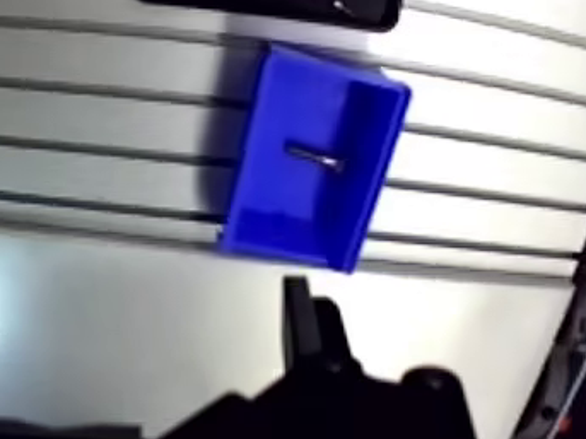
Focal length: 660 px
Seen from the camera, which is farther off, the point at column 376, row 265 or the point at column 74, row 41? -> the point at column 376, row 265
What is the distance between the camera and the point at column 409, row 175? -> ~21.4 in
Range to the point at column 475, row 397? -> ~25.5 in
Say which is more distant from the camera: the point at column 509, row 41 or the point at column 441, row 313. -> the point at column 441, row 313
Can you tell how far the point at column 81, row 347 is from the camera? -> ~22.8 in
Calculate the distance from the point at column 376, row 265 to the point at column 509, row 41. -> ~8.8 in
